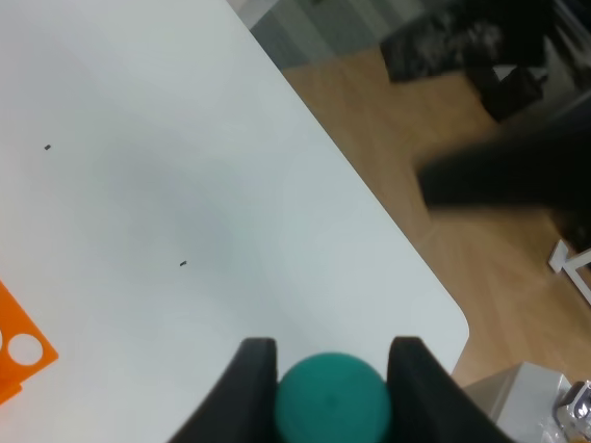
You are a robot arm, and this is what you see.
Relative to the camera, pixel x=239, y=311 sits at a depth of 0.47 meters.
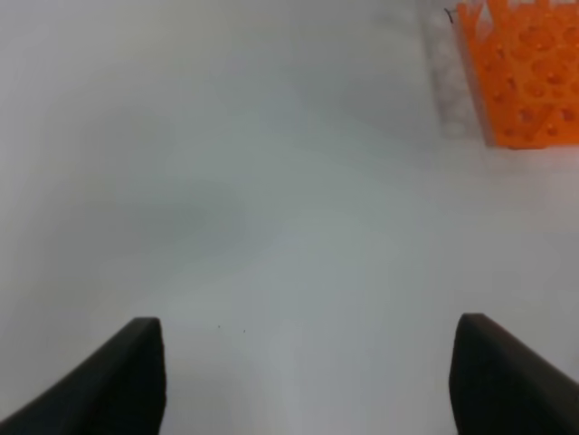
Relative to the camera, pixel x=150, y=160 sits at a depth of 0.41 meters.
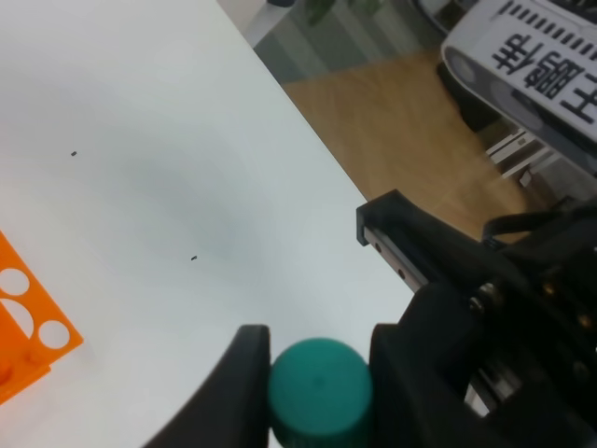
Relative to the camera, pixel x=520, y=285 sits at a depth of 0.18 meters.
